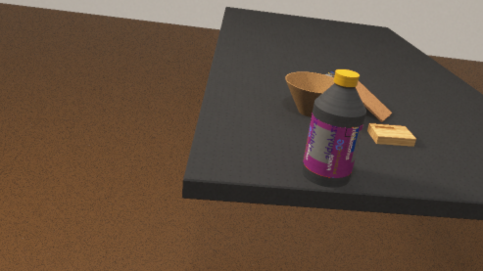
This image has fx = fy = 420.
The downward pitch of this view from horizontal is 27 degrees.
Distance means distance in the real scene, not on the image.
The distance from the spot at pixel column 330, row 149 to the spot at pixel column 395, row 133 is 22.1 centimeters.
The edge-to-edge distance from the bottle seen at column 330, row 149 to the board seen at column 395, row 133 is 11.8 centimeters.
